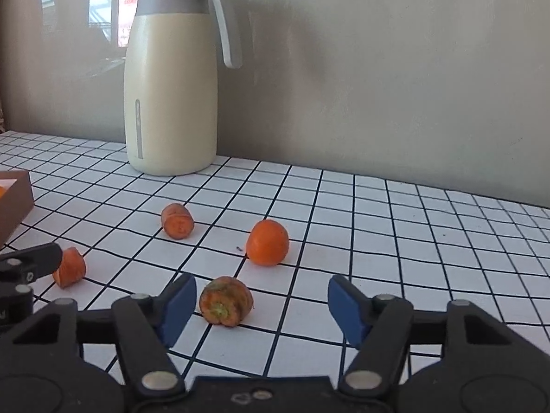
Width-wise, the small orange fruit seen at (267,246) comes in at 1.4 inches.
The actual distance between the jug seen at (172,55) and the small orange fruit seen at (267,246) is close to 10.7 inches.
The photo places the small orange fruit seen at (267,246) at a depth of 11.3 inches.
